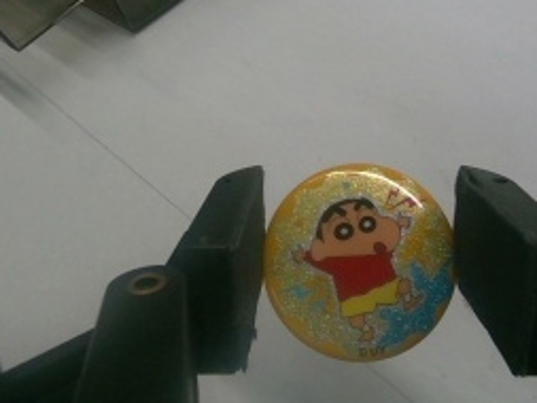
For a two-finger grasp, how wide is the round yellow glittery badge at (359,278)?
About 4 cm

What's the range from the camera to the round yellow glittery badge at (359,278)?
About 9 cm

